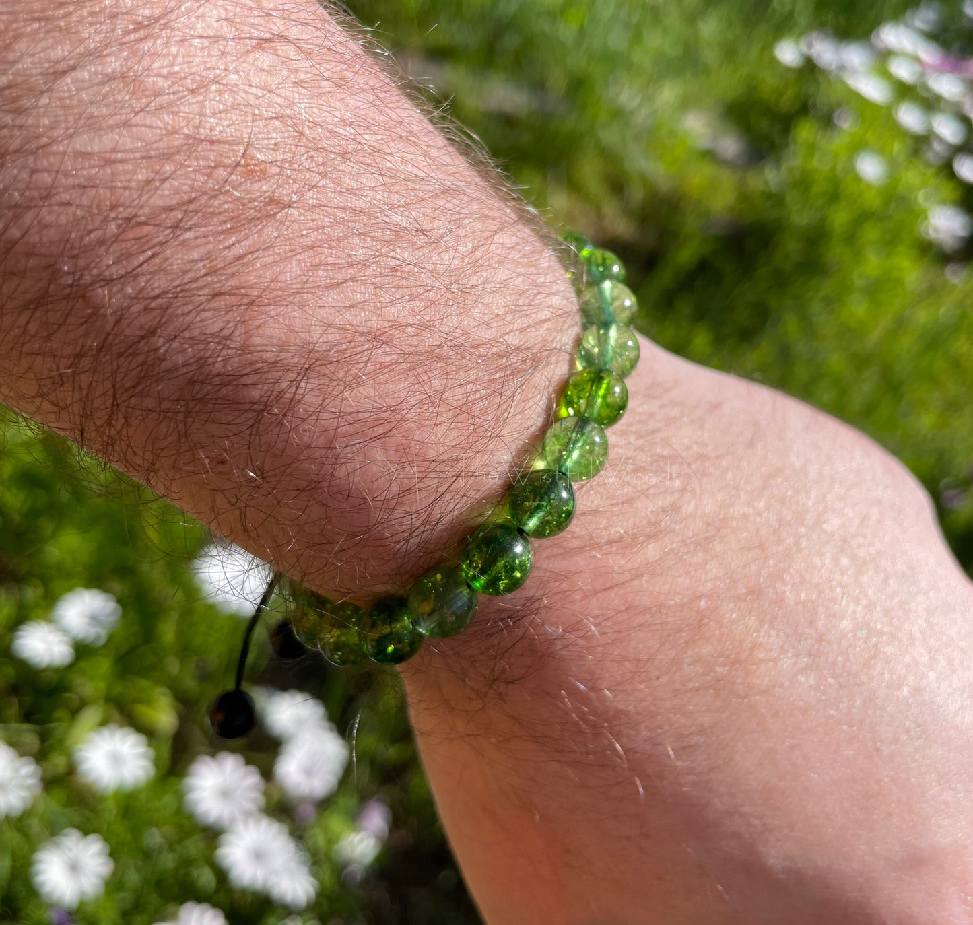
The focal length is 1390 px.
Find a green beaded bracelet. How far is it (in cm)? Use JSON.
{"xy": [520, 504], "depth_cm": 15.8}
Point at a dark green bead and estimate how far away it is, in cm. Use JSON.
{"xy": [497, 559], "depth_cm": 15.6}
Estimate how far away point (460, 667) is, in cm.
16.9
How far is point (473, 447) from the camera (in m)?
0.157
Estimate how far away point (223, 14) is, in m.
0.150
